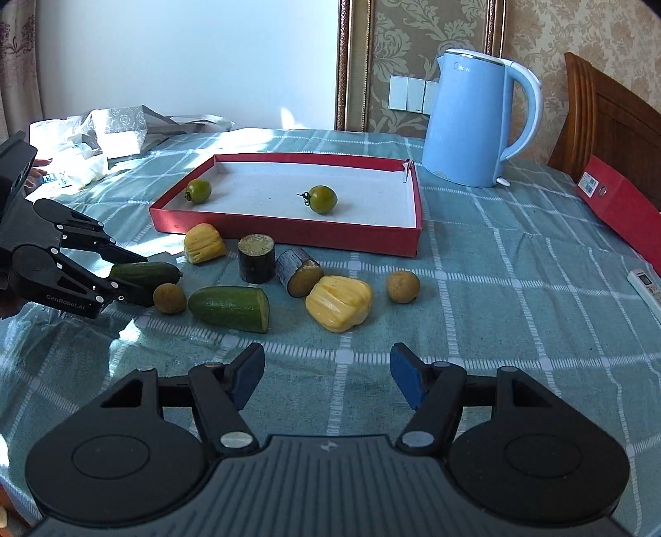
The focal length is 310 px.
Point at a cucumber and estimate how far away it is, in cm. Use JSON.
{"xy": [239, 308], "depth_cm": 22.4}
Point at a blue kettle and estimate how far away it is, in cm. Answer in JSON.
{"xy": [467, 150], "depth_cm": 44.3}
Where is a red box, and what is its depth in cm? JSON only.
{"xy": [377, 213], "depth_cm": 37.2}
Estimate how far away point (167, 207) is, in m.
0.356
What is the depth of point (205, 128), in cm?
73.4
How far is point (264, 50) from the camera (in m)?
0.652
